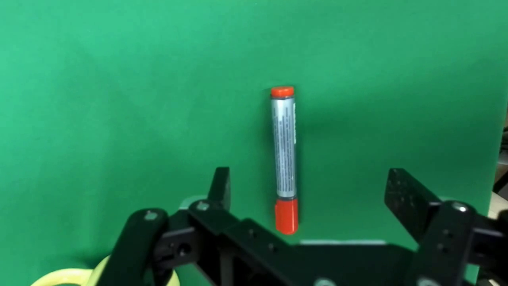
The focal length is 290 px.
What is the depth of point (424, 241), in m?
0.09
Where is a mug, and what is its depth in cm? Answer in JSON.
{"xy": [73, 273], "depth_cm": 26.4}
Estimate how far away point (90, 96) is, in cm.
23.5
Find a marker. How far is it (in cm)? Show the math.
Location: (283, 92)
Opposite edges: (275, 160), (295, 160)
Apparent size = 295 - 275 = 20 px
Actual size ≈ 1.5 cm
Depth = focal length × actual size / apparent size = 290 × 1.5 / 20 = 21.8 cm
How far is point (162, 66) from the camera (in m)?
0.23
